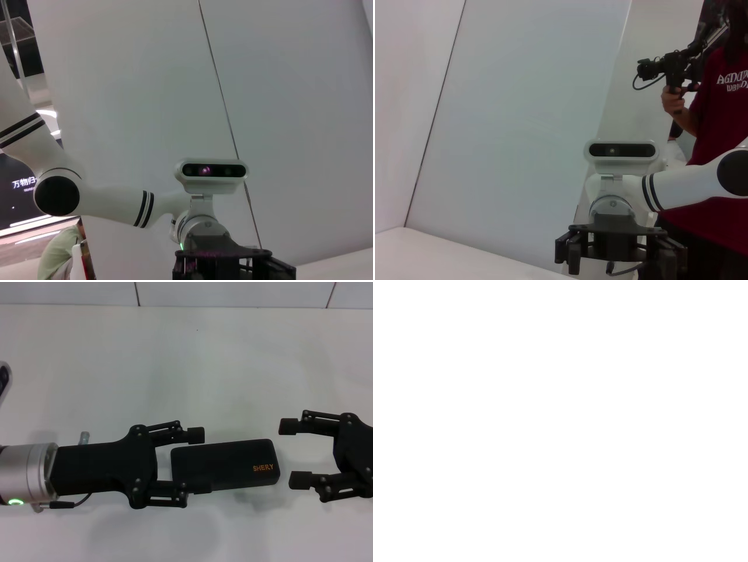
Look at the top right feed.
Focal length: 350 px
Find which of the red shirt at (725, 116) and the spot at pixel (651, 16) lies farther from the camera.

The spot at pixel (651, 16).

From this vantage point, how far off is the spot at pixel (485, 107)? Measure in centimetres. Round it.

89 cm.

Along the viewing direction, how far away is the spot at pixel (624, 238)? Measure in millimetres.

444 mm.

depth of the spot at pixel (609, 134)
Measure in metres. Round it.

1.91 m.

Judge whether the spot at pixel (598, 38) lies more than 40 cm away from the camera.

Yes.

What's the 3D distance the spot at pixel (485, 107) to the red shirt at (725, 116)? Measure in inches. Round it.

27 in.

